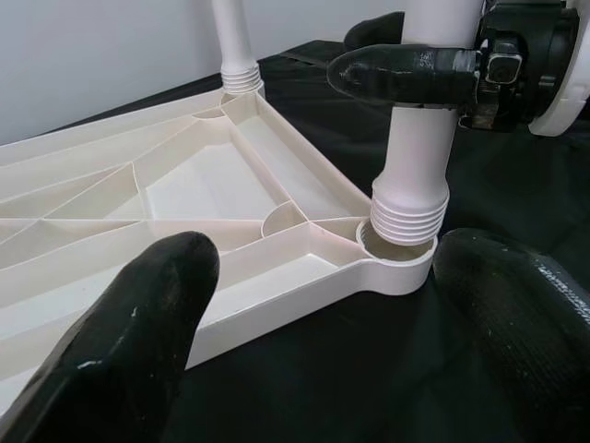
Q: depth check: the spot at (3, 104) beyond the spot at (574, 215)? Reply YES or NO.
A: YES
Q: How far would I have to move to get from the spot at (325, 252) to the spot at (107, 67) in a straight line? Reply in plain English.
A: The 3D distance between the spot at (325, 252) and the spot at (107, 67) comes to 38.0 centimeters.
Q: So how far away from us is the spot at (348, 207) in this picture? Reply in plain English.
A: The spot at (348, 207) sits 27.7 centimeters from the camera.
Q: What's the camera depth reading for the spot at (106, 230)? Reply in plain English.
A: The camera sees the spot at (106, 230) at a depth of 27.1 centimeters.
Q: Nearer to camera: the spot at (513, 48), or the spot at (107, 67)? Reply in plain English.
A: Between the spot at (513, 48) and the spot at (107, 67), the one that comes first in depth is the spot at (513, 48).
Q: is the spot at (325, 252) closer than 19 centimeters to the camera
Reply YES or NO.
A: NO
